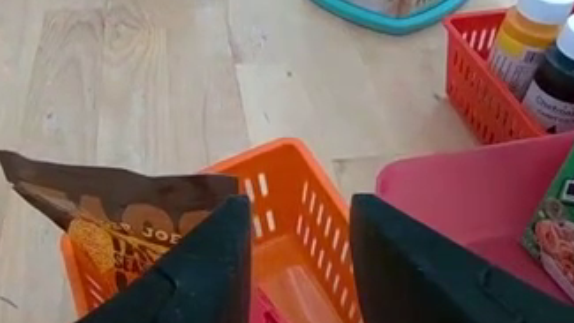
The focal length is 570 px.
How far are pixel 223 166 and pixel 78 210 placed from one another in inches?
3.23

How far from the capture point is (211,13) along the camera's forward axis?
17.60 inches

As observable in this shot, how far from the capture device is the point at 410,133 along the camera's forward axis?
372 mm

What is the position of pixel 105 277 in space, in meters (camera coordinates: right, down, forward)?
(-0.068, 0.043, 0.212)

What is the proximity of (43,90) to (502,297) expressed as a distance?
0.360 m

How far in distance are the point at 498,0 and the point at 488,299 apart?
0.473 metres

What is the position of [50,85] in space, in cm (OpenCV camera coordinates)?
(-16.0, -5.1, 37.3)

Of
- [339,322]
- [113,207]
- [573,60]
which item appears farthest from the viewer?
[573,60]

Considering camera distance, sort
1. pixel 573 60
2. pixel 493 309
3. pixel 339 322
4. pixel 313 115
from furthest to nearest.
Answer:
1. pixel 313 115
2. pixel 573 60
3. pixel 339 322
4. pixel 493 309

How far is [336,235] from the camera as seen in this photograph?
0.822 ft

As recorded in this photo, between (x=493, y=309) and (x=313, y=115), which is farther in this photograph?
(x=313, y=115)

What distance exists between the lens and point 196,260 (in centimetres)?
7.7

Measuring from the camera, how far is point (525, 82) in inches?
13.20

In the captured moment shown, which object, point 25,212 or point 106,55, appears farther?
point 106,55

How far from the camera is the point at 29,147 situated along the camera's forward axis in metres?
0.335

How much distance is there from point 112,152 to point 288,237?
0.404 ft

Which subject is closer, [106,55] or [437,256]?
[437,256]

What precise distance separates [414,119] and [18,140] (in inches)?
9.89

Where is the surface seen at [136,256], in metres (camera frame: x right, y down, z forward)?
(-0.053, 0.033, 0.199)

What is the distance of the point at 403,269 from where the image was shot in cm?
8.1

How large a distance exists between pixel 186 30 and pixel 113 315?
1.273ft

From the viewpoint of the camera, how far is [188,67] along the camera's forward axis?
0.398 m

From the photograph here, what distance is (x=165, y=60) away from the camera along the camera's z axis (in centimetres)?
40.1
